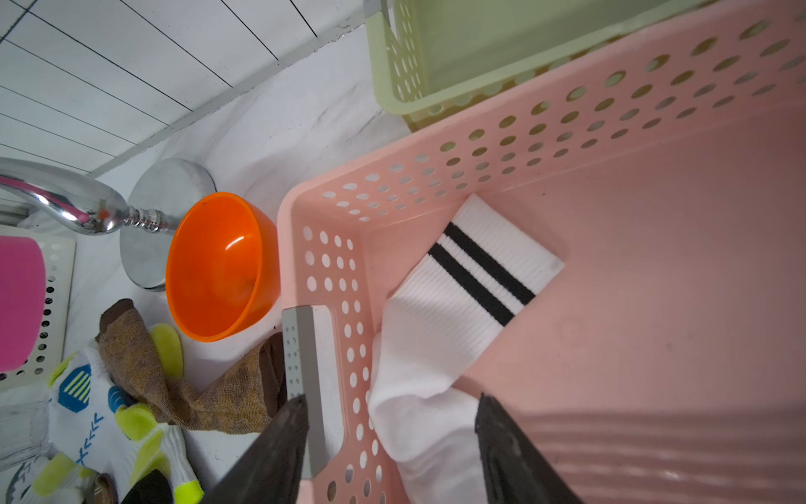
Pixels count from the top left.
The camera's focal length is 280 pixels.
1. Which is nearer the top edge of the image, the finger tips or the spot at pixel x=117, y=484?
The finger tips are closer to the top edge than the spot at pixel x=117, y=484.
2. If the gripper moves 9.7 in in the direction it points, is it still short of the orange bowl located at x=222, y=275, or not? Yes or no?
No.
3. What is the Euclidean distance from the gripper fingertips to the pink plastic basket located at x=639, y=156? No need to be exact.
The pink plastic basket located at x=639, y=156 is 8 in away.
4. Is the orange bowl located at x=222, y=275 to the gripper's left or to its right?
Left, as far as I can tell.
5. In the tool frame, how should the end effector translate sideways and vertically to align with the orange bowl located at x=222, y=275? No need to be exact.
The alignment correction needed for the orange bowl located at x=222, y=275 in the gripper's own frame is 6 in to the left and 2 in down.
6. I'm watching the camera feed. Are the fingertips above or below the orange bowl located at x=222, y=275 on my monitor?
The fingertips appear below the orange bowl located at x=222, y=275 in the picture.
